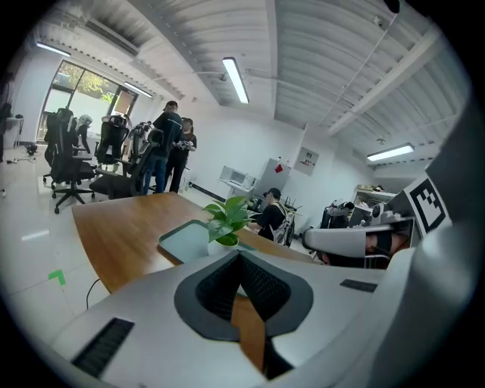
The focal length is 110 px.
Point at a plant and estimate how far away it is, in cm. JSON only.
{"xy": [231, 217], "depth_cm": 34.0}
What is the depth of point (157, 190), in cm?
169.2
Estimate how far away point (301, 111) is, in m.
2.281
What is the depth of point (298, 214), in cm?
270.7
